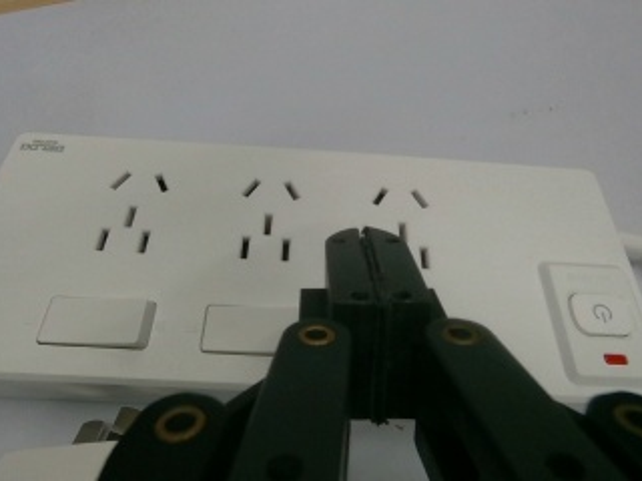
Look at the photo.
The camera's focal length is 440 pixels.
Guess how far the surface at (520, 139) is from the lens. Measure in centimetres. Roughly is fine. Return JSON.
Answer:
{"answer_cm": 20}
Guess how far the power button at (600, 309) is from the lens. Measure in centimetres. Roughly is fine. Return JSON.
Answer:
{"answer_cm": 13}
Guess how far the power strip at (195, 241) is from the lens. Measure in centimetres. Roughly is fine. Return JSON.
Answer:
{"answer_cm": 14}
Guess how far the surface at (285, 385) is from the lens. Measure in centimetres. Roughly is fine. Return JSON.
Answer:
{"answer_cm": 6}
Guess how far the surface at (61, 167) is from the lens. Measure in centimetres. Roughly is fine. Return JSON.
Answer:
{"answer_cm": 15}
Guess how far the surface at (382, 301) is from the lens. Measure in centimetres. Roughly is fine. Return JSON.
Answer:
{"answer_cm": 8}
